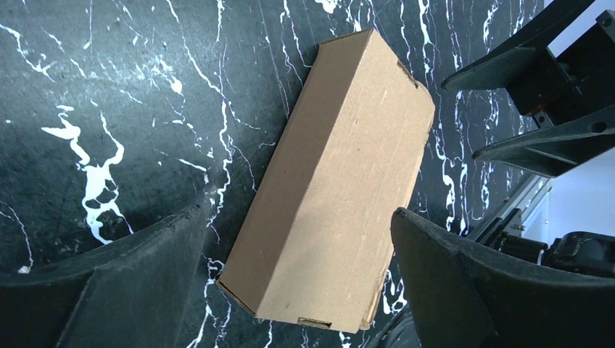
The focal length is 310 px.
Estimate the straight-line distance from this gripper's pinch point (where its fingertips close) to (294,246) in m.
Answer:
0.030

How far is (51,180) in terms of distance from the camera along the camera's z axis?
0.464 ft

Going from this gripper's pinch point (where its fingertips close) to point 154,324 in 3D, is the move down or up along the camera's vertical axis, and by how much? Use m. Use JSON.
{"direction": "down", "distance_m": 0.030}

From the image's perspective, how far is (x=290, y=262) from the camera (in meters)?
0.170

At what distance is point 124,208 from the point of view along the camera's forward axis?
16.2 cm

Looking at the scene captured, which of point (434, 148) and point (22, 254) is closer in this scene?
point (22, 254)

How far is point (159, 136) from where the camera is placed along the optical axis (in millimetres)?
169

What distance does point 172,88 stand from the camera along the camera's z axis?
170mm

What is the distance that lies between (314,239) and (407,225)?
64mm

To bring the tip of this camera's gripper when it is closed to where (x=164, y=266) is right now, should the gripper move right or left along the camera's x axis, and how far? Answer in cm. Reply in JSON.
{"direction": "left", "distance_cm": 4.5}

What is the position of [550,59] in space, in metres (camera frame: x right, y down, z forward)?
(0.222, -0.105, 0.276)

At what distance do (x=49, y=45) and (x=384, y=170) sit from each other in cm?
19.2

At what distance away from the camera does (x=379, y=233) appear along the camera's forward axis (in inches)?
8.61

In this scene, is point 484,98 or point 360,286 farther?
point 484,98

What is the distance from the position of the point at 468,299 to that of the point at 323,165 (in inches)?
4.22

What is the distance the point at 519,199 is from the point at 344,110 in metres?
0.554

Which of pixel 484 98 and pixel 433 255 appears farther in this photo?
pixel 484 98

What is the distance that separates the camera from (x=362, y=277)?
8.32 inches

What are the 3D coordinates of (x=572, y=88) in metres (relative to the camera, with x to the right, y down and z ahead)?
(0.234, -0.077, 0.268)

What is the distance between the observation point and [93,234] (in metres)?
0.155

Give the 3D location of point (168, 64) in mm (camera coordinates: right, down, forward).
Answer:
(-72, -61, 167)

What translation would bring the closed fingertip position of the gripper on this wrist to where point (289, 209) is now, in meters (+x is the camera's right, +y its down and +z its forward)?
(-0.005, 0.000, 0.027)

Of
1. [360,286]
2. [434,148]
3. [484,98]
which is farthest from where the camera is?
[484,98]

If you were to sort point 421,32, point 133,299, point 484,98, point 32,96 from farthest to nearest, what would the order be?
point 484,98 > point 421,32 > point 32,96 > point 133,299

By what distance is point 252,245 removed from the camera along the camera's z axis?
0.187 metres

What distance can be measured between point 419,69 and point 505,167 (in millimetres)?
300

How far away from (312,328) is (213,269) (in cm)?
11.4
